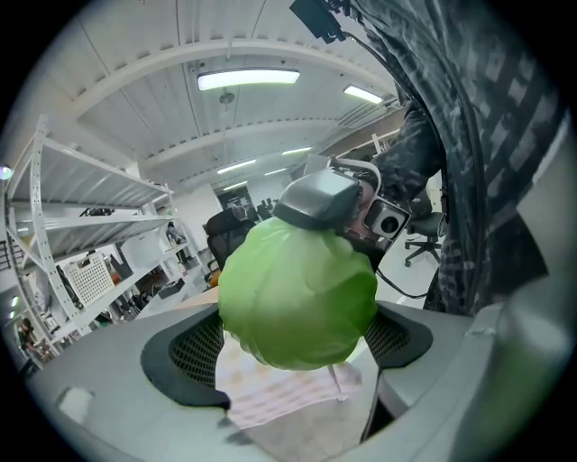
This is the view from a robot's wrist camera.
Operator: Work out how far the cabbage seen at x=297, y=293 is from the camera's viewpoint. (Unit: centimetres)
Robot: approximately 5.6 centimetres
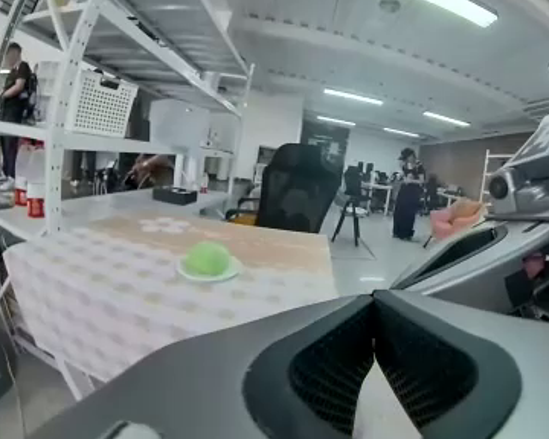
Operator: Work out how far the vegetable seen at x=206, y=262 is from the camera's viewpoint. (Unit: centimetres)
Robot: approximately 55.2 centimetres
